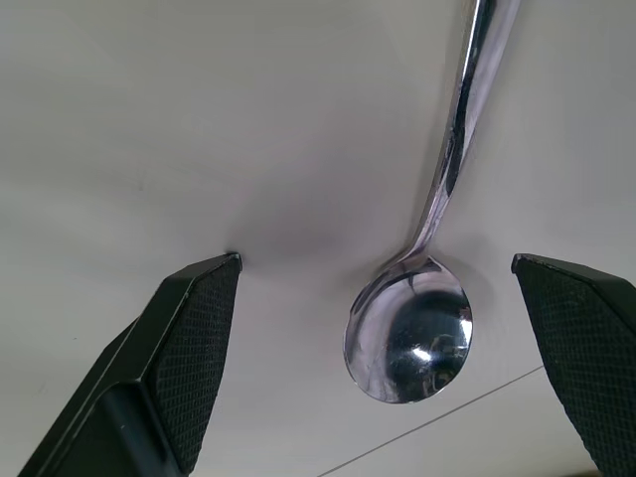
For the spot at pixel 103,129 and the metal spoon @ 427,298, which is farther from the camera?
Answer: Of the pair the spot at pixel 103,129 and the metal spoon @ 427,298, the one farther out is the metal spoon @ 427,298.
Is distance camera to the spot at pixel 617,456 smaller than 40 millimetres?
Answer: no
What is the Euclidean distance between the spot at pixel 316,151 and the spot at pixel 103,129?
Answer: Measured in 3D, the distance from the spot at pixel 316,151 to the spot at pixel 103,129 is 43 millimetres.
What's the as-the-crow-flies distance from the metal spoon @ 427,298 to the spot at pixel 557,272?
Answer: The straight-line distance between the metal spoon @ 427,298 and the spot at pixel 557,272 is 31 millimetres.
